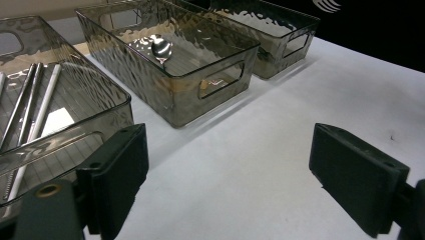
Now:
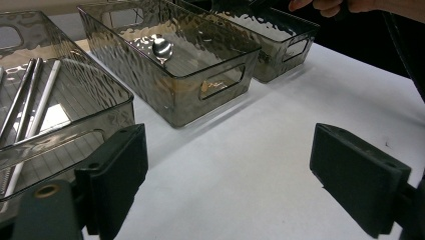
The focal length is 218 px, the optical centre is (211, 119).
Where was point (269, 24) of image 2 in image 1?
[268, 20]
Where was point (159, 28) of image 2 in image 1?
[158, 28]
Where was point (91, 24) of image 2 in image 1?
[89, 27]
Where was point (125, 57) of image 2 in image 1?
[124, 59]
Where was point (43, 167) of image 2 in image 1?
[45, 170]
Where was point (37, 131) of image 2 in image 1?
[39, 135]
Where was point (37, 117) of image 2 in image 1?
[38, 121]
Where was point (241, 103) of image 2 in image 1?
[241, 101]
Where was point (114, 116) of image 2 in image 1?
[113, 117]
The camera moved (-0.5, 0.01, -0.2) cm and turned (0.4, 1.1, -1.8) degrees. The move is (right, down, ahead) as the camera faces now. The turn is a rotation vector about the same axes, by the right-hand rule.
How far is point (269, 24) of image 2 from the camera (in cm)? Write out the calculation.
In image 1: (268, 20)
Lens distortion: small
Corrected for the turn = (268, 20) rotated by (-0.4, -1.1, 1.8) degrees = (266, 24)
Shift in x = 266 − 269 = -3 px, too small to triangulate
Depth by eye ≈ 48.3 cm
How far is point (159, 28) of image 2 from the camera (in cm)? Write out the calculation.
In image 1: (158, 28)
Lens distortion: small
Corrected for the turn = (158, 28) rotated by (-0.4, -1.1, 1.8) degrees = (157, 28)
Shift in x = 157 − 159 = -2 px, too small to triangulate
Depth by eye ≈ 46.1 cm
